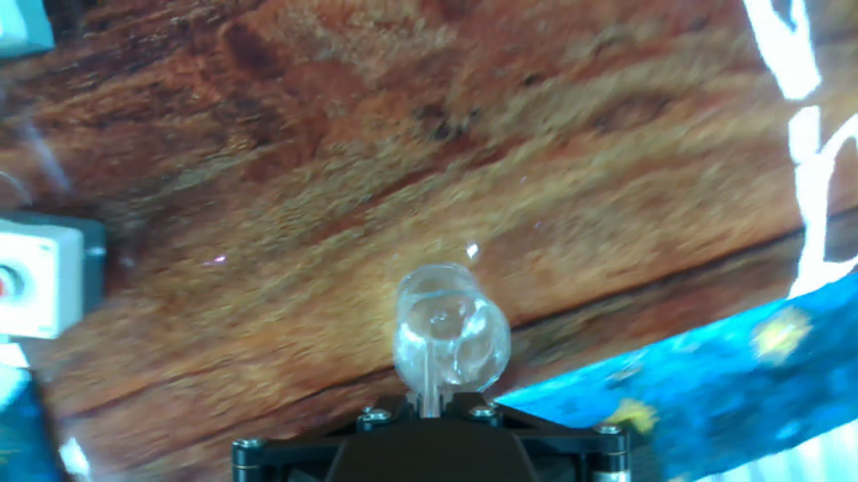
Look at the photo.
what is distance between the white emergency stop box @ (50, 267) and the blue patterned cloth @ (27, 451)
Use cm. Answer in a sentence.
I'd say 23.0 cm.
